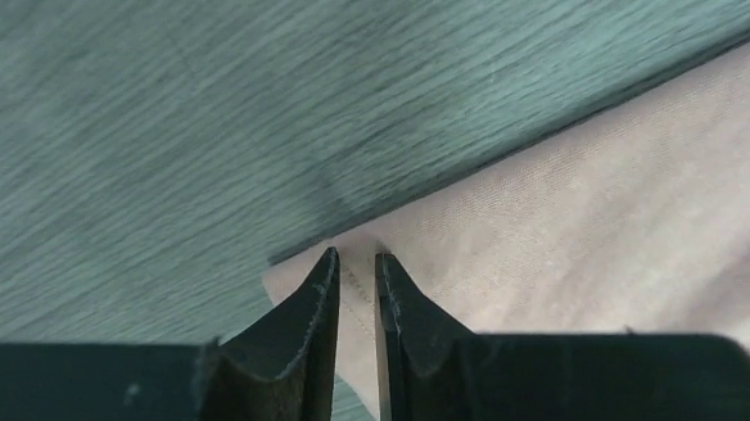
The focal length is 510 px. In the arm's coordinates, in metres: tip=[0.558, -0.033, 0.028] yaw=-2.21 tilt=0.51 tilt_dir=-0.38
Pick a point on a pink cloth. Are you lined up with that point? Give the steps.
Pink cloth: pixel (636, 220)
Where the gripper would land: (363, 245)
Gap right in the image ≈ 0.078 m
Gap up in the image ≈ 0.013 m
Image right, in the arm's axes = (cos(yaw), sin(yaw)) = (cos(-2.21), sin(-2.21)) = (-0.597, -0.803)
Image up, in the arm's axes = (-sin(yaw), cos(yaw)) = (0.803, -0.597)
Move = gap right × image right + gap up × image up = 0.078 × (-0.597, -0.803) + 0.013 × (0.803, -0.597) = (-0.036, -0.070) m
Goal = tip + move = (0.558, -0.033) + (-0.036, -0.070) = (0.522, -0.103) m
Distance to move = √((-0.036)² + (-0.070)²) = 0.079 m
Lined up (within 0.02 m)? 0.079 ≥ 0.02, so no
